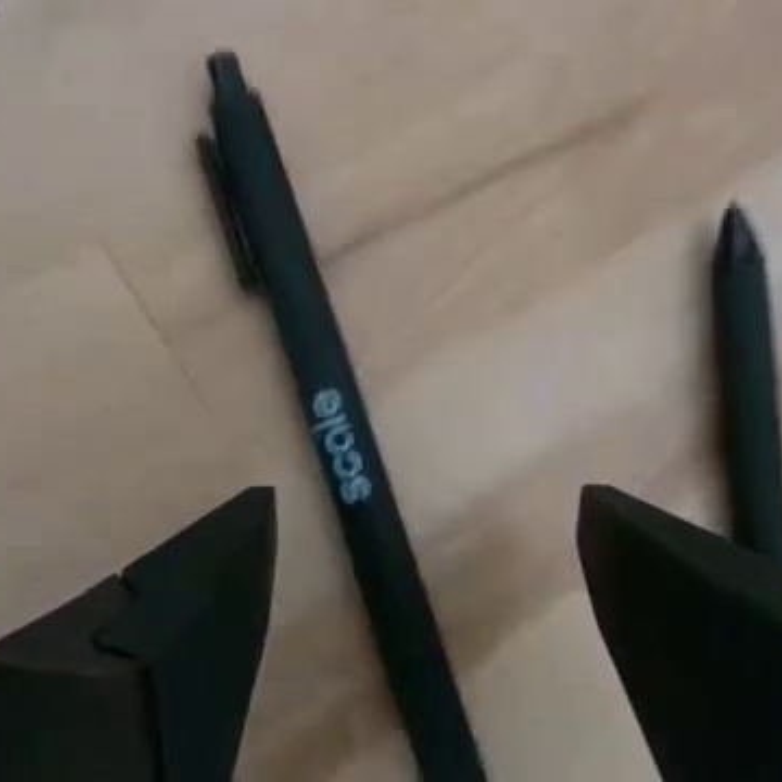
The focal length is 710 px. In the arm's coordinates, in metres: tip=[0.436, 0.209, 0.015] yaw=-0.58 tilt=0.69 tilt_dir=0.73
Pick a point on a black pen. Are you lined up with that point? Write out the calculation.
Black pen: at (320, 413)
Where the gripper would land if it went straight down: (401, 524)
Offset right in the image ≈ -0.014 m
Offset up in the image ≈ 0.018 m
Image right, in the arm's axes = (cos(yaw), sin(yaw)) = (cos(-0.58), sin(-0.58)) = (0.836, -0.548)
Image up, in the arm's axes = (-sin(yaw), cos(yaw)) = (0.548, 0.836)
Move = offset right × image right + offset up × image up = -0.014 × (0.836, -0.548) + 0.018 × (0.548, 0.836) = (-0.002, 0.023) m
Target = tip + move = (0.436, 0.209) + (-0.002, 0.023) = (0.434, 0.232) m
Distance to move = √((-0.002)² + 0.023²) = 0.023 m
Lined up (within 0.02 m)? 0.023 ≥ 0.02, so no
